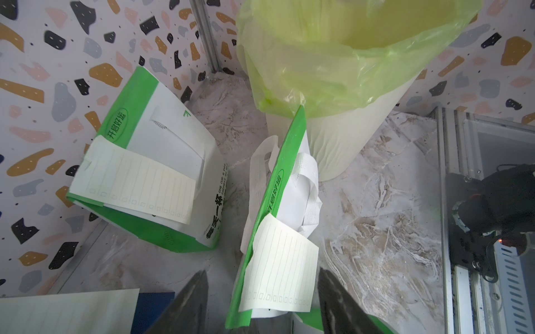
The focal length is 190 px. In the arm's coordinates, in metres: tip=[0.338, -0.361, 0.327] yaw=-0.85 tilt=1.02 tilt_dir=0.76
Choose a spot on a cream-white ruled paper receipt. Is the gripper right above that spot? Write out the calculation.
Cream-white ruled paper receipt: at (279, 263)
Spot straight below the gripper: (270, 286)
Offset right in the picture ≈ 0.007 m
Offset up in the picture ≈ 0.017 m
Picture right, in the arm's axes = (cos(yaw), sin(yaw)) = (cos(-0.85), sin(-0.85)) = (0.660, -0.751)
Picture up, in the arm's axes = (-sin(yaw), cos(yaw)) = (0.751, 0.660)
Move = offset right × picture right + offset up × picture up = 0.007 × (0.660, -0.751) + 0.017 × (0.751, 0.660) = (0.017, 0.006) m
Goal = tip + move = (0.338, -0.361) + (0.017, 0.006) = (0.355, -0.355) m
Length of the move = √(0.017² + 0.006²) = 0.018 m
Lined up (within 0.02 m)? 0.018 < 0.02, so yes
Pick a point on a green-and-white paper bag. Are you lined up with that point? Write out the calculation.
Green-and-white paper bag: at (275, 185)
Spot straight below the gripper: (270, 286)
Offset right in the picture ≈ 0.007 m
Offset up in the picture ≈ 0.074 m
Picture right, in the arm's axes = (cos(yaw), sin(yaw)) = (cos(-0.85), sin(-0.85)) = (0.660, -0.751)
Picture up, in the arm's axes = (-sin(yaw), cos(yaw)) = (0.751, 0.660)
Move = offset right × picture right + offset up × picture up = 0.007 × (0.660, -0.751) + 0.074 × (0.751, 0.660) = (0.060, 0.044) m
Goal = tip + move = (0.338, -0.361) + (0.060, 0.044) = (0.398, -0.317) m
Length of the move = √(0.060² + 0.044²) = 0.074 m
Lined up (within 0.02 m)? 0.074 ≥ 0.02, so no
